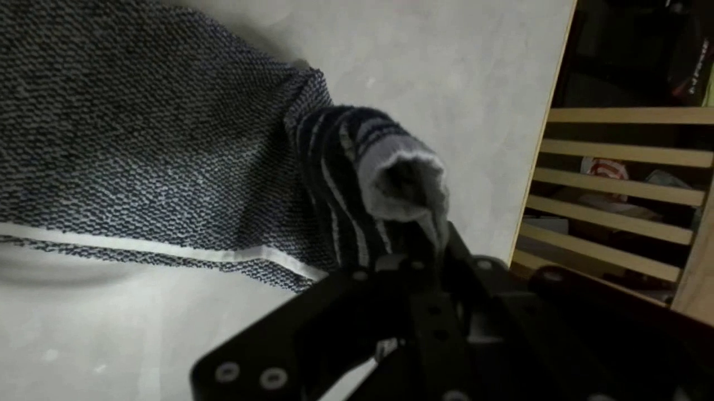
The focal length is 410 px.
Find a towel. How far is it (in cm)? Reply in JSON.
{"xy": [187, 160], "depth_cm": 23.1}
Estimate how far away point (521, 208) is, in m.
0.47
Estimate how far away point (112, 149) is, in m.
0.21
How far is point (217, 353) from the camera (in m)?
0.09
